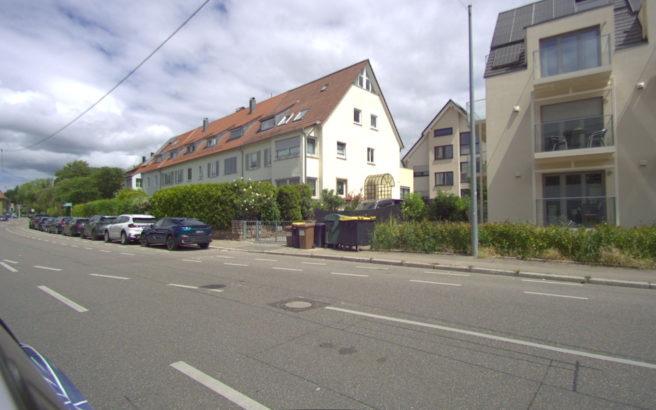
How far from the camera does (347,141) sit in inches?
1056

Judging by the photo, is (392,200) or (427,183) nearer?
(392,200)

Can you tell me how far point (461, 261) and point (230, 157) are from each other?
27236mm

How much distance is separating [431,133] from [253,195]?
2444cm

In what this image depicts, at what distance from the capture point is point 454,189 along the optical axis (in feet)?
115

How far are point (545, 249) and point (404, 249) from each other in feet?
14.6

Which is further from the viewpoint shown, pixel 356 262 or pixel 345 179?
pixel 345 179

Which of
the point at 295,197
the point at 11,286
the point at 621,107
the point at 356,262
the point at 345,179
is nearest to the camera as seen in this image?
the point at 11,286

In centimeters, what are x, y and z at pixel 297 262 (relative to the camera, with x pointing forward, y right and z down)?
(1160, -86, 195)

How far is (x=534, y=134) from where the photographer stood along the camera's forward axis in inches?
529

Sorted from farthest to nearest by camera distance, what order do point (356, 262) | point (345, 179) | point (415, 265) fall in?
point (345, 179) > point (356, 262) > point (415, 265)

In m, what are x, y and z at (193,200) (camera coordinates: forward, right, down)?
(21.22, -8.06, -0.23)

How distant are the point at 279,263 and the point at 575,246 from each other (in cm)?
892

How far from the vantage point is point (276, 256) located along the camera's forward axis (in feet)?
45.1

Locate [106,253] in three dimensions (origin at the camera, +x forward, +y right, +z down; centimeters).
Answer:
(1488, -946, 209)

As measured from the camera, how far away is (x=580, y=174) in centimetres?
1336

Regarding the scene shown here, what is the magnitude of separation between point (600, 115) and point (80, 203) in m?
54.3

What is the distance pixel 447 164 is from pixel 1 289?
115 ft

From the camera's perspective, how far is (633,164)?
1235 cm

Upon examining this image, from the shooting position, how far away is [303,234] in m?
14.3

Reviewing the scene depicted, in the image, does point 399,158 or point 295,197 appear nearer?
point 295,197

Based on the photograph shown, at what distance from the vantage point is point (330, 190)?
82.6ft

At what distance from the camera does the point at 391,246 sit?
13.0 meters
